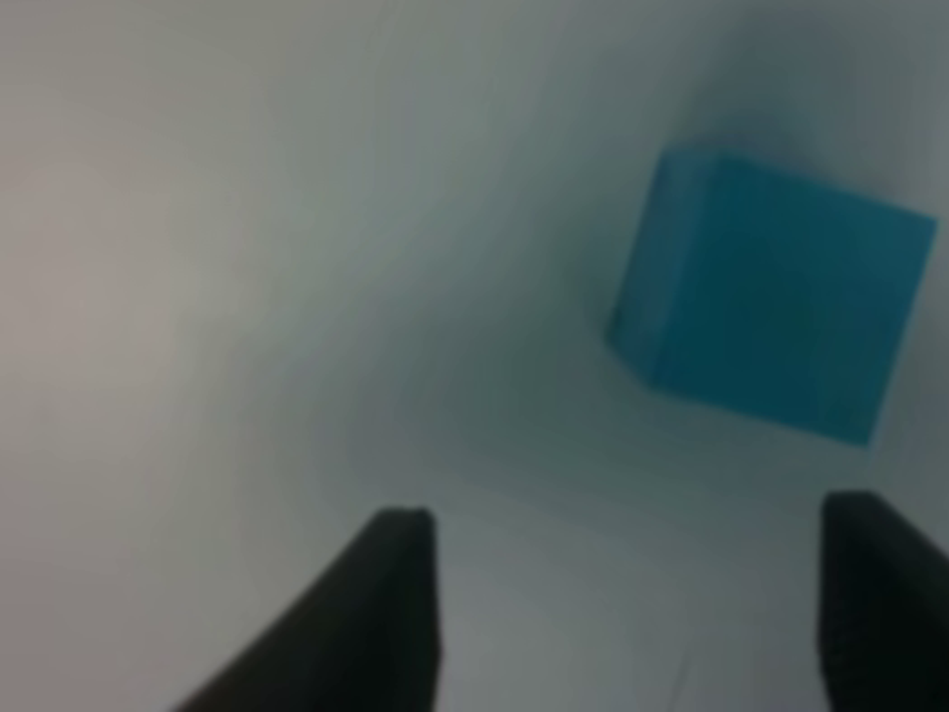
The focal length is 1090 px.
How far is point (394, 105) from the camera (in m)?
0.203
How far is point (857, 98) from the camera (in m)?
0.217
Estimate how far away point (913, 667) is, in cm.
9.1
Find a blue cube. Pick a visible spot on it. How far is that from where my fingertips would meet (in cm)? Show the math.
Where the fingertips would meet: pixel (616, 564), depth ≈ 12.0 cm
Blue cube: pixel (774, 318), depth ≈ 17.6 cm
Forward = object depth - fingertip depth = 17.6 - 12.0 = 5.6 cm
Right of the fingertips ≈ 2.8 cm
Down from the fingertips ≈ -2.5 cm
Straight-line distance = √(forward² + right² + down²) = √(5.6² + 2.8² + (-2.5)²) = 6.7 cm
